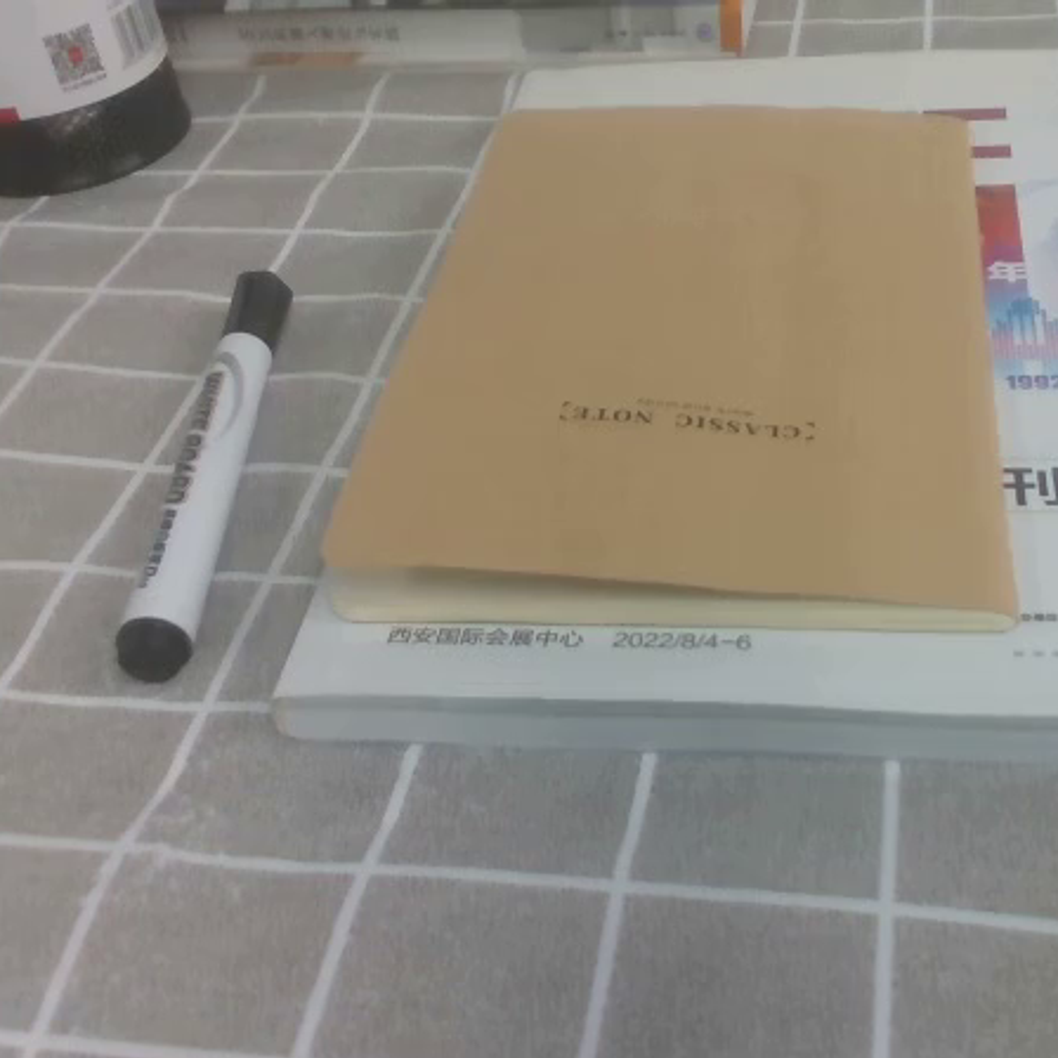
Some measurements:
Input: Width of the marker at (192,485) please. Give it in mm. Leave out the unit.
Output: 15
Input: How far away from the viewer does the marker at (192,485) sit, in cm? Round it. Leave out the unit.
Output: 34
